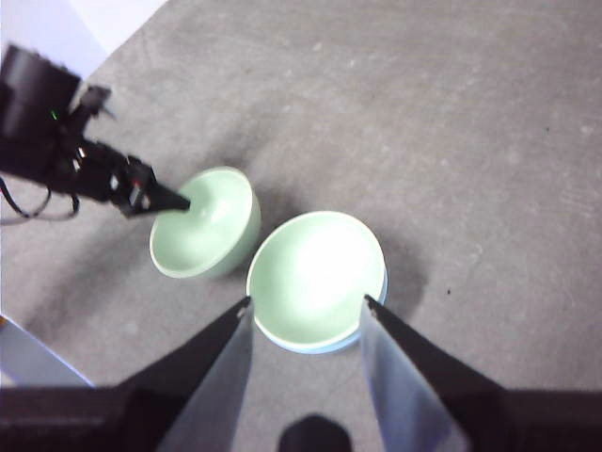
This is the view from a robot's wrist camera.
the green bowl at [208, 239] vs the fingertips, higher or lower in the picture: higher
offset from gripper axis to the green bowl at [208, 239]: left 12.3 centimeters, down 13.5 centimeters
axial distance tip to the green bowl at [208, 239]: 36.8 centimeters
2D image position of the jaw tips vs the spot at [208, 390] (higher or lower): higher
